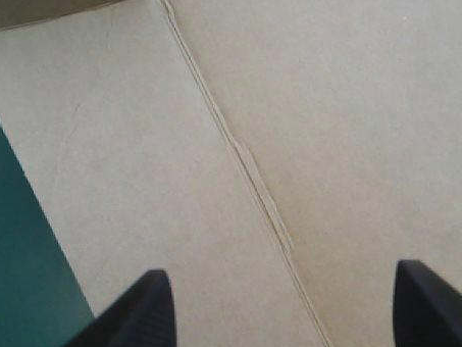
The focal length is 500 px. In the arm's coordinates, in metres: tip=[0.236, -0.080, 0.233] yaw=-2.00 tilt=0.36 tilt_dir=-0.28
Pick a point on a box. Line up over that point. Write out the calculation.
Box: at (263, 196)
Going straight down, the gripper lands at: (297, 222)
Gap right in the image ≈ -0.018 m
Gap up in the image ≈ 0.016 m
Image right, in the arm's axes = (cos(yaw), sin(yaw)) = (cos(-2.00), sin(-2.00)) = (-0.416, -0.909)
Image up, in the arm's axes = (-sin(yaw), cos(yaw)) = (0.909, -0.416)
Move = gap right × image right + gap up × image up = -0.018 × (-0.416, -0.909) + 0.016 × (0.909, -0.416) = (0.022, 0.010) m
Target = tip + move = (0.236, -0.080) + (0.022, 0.010) = (0.258, -0.070) m
Length of the move = √(0.022² + 0.010²) = 0.024 m
Already lined up (within 0.02 m)? 0.024 ≥ 0.02, so no
